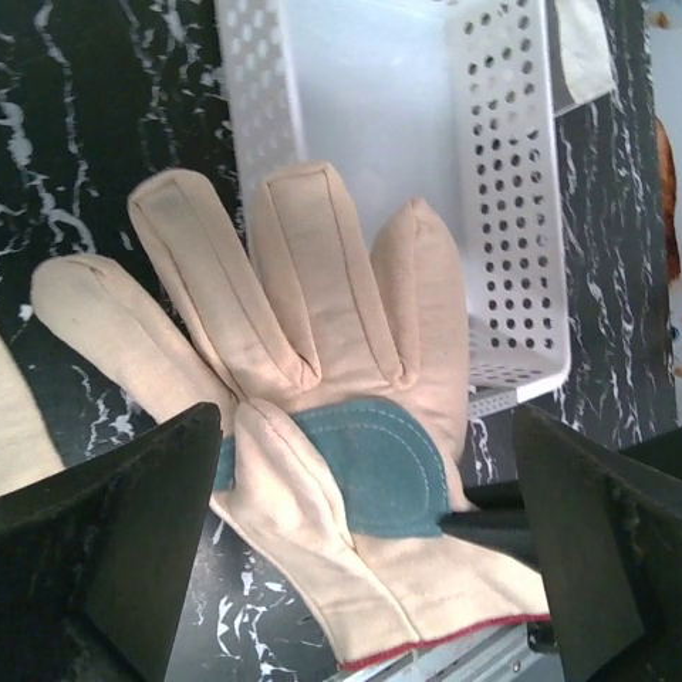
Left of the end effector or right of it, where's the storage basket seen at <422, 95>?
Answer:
right
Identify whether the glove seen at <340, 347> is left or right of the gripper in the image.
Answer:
left
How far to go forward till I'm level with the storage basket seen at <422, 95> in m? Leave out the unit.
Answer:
0.328
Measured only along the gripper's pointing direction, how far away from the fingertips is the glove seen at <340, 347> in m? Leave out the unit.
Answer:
0.050
